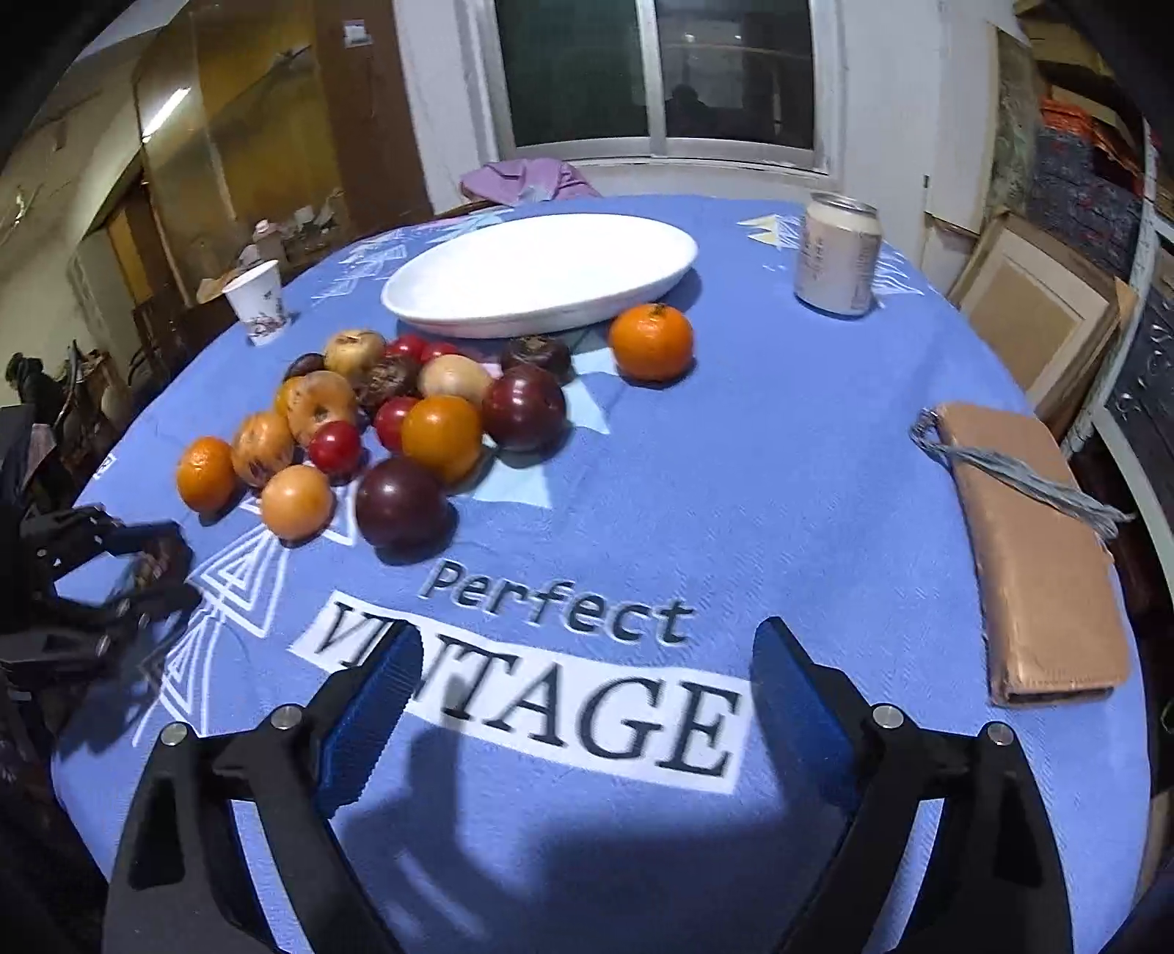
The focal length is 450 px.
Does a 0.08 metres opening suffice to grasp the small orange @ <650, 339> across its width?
Yes.
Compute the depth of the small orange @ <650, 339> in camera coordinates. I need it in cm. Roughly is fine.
22 centimetres.
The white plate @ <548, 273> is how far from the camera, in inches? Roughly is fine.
14 inches.
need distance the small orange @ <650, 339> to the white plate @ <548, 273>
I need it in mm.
194 millimetres.
